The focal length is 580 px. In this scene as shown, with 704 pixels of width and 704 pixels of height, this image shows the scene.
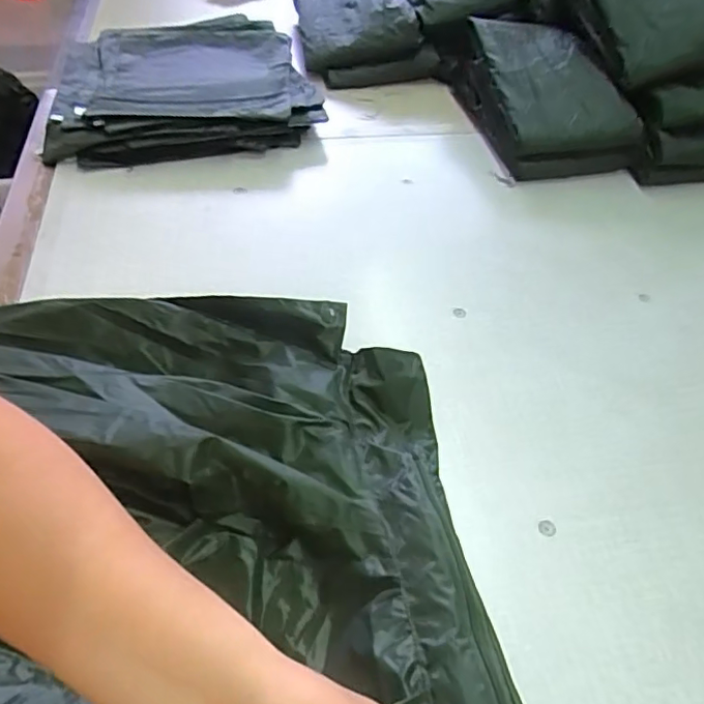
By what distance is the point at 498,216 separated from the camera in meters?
0.72

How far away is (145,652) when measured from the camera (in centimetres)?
23.3

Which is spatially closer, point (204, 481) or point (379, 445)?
point (204, 481)

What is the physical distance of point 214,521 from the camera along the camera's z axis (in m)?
0.45

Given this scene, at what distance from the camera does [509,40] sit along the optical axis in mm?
892

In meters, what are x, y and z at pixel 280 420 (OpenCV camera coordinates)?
(-0.058, 0.056, 0.466)

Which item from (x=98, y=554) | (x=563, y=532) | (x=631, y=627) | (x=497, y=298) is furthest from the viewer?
(x=497, y=298)

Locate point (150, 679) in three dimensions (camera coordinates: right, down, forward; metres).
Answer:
(-0.082, 0.133, 0.232)

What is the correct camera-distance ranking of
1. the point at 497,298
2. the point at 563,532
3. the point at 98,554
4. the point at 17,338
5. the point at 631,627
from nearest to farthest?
the point at 98,554 < the point at 631,627 < the point at 563,532 < the point at 17,338 < the point at 497,298

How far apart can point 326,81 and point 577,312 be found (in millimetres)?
573

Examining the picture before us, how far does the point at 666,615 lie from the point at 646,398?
214 mm

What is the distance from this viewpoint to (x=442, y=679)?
34.0 cm

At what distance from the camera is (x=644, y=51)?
80.4cm

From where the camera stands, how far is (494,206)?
735 mm

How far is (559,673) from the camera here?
0.40 meters

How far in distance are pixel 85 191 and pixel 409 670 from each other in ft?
2.17

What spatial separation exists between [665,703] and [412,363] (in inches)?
12.49

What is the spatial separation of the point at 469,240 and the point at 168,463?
43.9cm

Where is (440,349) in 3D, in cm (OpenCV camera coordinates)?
(9.2, -0.2, 59.7)

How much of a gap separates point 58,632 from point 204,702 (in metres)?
0.07

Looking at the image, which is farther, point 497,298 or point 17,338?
point 497,298

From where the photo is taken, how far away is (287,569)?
435mm

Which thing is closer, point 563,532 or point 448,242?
point 563,532
